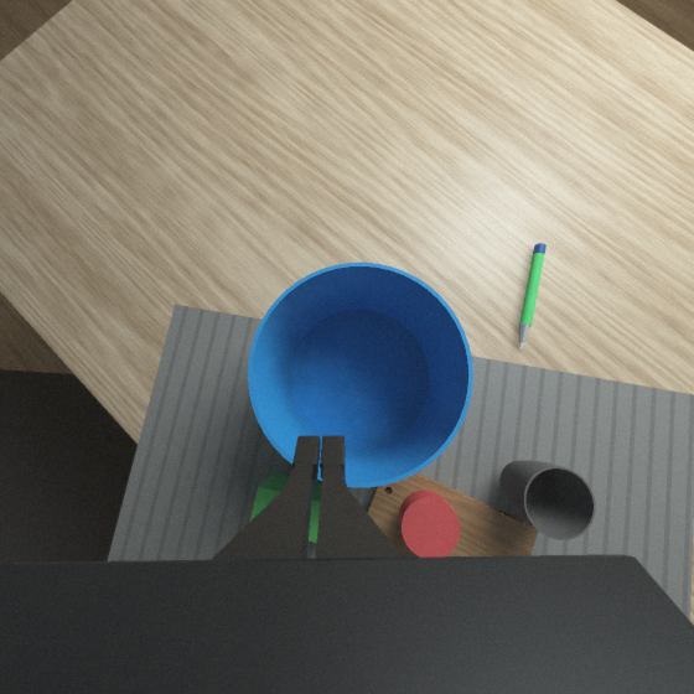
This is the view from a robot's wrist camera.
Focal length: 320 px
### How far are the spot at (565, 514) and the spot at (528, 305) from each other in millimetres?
210

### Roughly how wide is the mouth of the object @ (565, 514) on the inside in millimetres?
56

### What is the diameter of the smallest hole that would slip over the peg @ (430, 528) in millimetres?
55

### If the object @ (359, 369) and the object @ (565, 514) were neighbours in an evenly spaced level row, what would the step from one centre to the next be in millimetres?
203

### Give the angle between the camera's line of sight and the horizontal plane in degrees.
82

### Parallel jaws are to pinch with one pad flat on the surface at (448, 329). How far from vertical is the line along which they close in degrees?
90

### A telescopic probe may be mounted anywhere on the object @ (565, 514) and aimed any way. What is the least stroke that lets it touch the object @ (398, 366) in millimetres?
92

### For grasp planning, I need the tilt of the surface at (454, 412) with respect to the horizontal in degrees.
90

